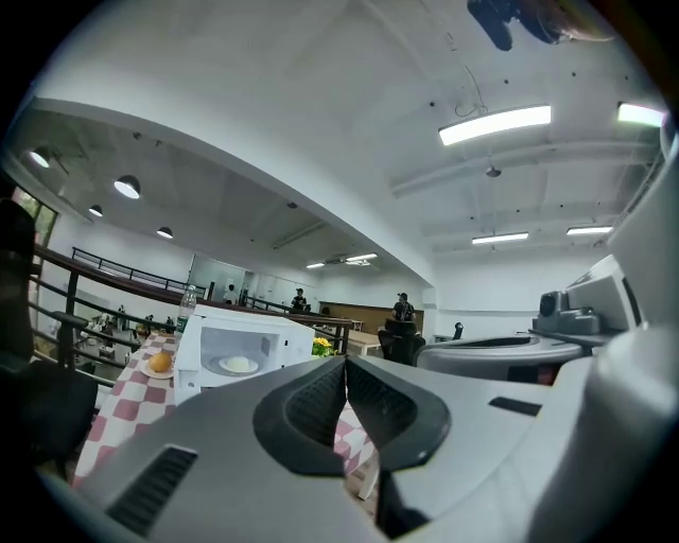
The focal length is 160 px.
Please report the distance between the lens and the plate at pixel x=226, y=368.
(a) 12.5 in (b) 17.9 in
b

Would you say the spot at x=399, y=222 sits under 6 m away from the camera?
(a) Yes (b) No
a

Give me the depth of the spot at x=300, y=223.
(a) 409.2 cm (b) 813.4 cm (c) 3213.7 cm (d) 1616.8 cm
a

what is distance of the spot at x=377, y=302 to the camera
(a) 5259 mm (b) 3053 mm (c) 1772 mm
a

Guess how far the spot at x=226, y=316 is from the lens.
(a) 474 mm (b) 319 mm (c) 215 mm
a

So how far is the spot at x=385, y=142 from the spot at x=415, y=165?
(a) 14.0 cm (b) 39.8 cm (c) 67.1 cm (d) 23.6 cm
c

